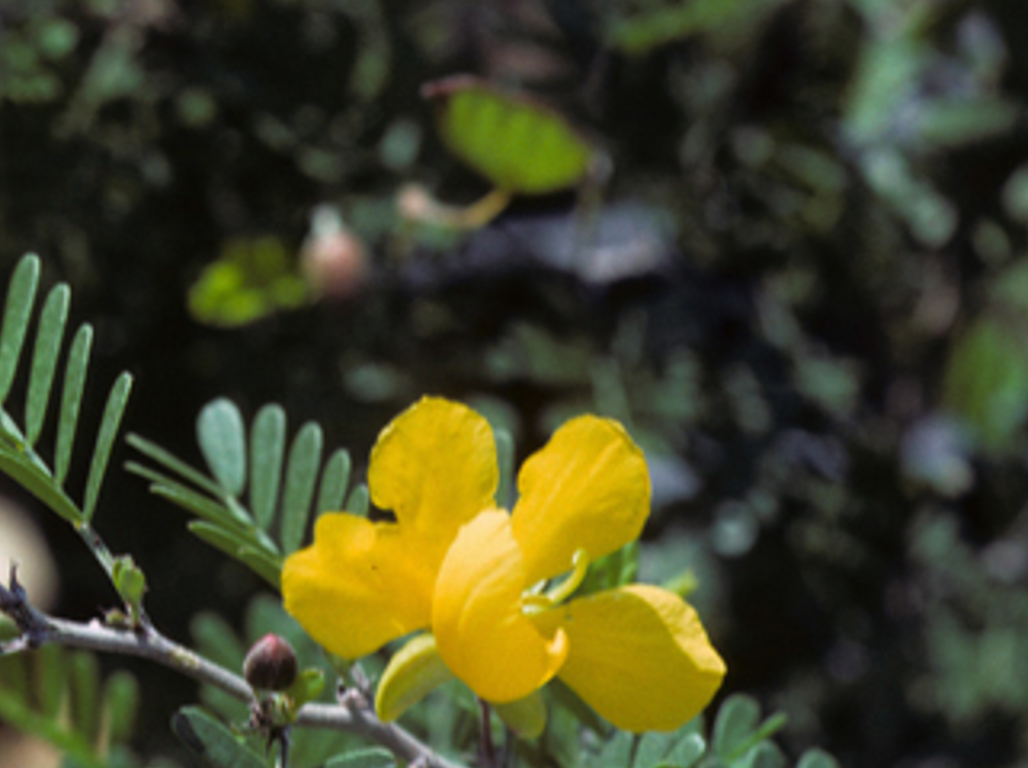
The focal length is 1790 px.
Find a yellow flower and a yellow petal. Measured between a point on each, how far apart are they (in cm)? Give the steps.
Yellow flower: pixel (504, 574), depth ≈ 12.8 cm
Yellow petal: pixel (491, 616), depth ≈ 12.8 cm
Offset in the image plane ≈ 0.3 cm
Depth offset = 12.8 - 12.8 = 0.0 cm
Straight-line distance = sqrt(offset in the image plane^2 + depth offset^2) = sqrt(0.3^2 + 0.0^2) = 0.3 cm
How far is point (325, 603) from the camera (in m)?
0.13
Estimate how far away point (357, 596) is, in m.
0.13
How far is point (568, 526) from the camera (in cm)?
13.2
